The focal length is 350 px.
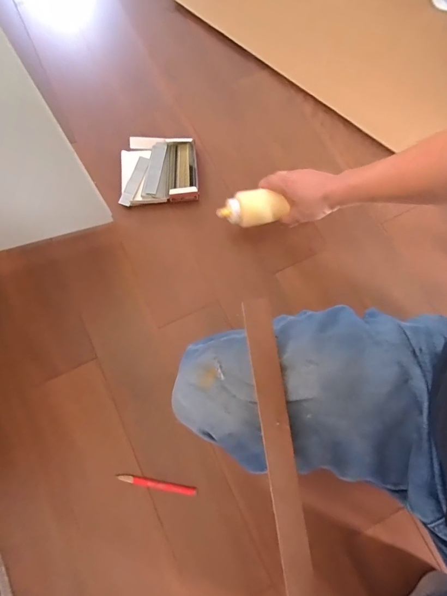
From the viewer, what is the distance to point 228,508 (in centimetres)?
57.6

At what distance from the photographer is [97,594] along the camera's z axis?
1.747 feet

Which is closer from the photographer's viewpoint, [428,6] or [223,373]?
[223,373]

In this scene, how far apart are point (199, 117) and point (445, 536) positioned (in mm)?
818

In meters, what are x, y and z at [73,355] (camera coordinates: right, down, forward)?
(-0.271, 0.104, 0.631)

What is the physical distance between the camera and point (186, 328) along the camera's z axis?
26.24 inches

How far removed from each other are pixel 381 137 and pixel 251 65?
486 millimetres

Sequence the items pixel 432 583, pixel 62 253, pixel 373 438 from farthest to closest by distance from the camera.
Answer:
pixel 62 253 > pixel 432 583 > pixel 373 438

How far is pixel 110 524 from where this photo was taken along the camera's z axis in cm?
56.2

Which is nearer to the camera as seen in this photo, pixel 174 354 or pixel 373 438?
pixel 373 438

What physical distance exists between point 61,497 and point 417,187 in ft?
2.35

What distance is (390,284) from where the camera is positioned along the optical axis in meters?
0.69

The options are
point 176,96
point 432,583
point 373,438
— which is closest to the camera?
point 373,438

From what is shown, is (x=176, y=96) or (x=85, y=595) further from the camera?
(x=176, y=96)

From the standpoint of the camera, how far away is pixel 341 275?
0.69 metres

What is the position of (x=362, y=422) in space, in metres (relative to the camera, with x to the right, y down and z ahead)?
(0.161, 0.144, 0.404)

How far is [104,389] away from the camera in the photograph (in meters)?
0.62

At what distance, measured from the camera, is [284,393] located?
41.7cm

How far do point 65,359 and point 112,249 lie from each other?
224 millimetres

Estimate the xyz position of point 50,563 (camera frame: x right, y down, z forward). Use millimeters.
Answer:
(-275, 422, 555)

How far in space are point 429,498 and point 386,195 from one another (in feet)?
1.25

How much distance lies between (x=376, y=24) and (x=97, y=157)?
31.22 inches

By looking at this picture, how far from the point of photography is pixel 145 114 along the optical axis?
788 mm
